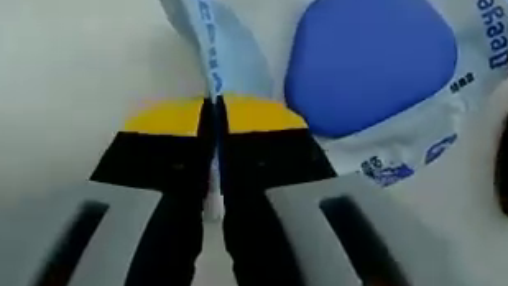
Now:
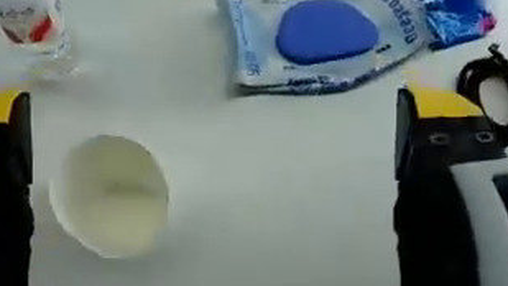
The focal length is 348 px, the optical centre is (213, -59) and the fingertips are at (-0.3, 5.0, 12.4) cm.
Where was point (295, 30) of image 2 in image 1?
[322, 54]
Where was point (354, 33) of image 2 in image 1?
[424, 54]
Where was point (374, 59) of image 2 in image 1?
[449, 108]
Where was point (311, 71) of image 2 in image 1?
[348, 150]
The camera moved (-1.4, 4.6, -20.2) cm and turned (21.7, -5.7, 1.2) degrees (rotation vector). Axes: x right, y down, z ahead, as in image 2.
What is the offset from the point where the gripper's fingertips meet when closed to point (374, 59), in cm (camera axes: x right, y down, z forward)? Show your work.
Match in image 1: (449, 108)
Lens distortion: too large to triangulate
Depth by eye ≈ 30.2 cm
Right of the camera ≈ 15.8 cm
Down from the camera ≈ 11.7 cm
Offset = (right, down, depth) - fingertips = (15.8, 11.7, 30.2) - (-0.3, 5.0, 12.4) = (16.1, 6.7, 17.8) cm
Between the fingers? no
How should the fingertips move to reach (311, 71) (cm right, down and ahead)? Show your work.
Match in image 1: (348, 150)
Lens distortion: too large to triangulate
Depth by eye ≈ 29.2 cm
Right of the camera ≈ 8.9 cm
Down from the camera ≈ 11.8 cm
Offset = (right, down, depth) - fingertips = (8.9, 11.8, 29.2) - (-0.3, 5.0, 12.4) = (9.2, 6.8, 16.8) cm
Between the fingers? no
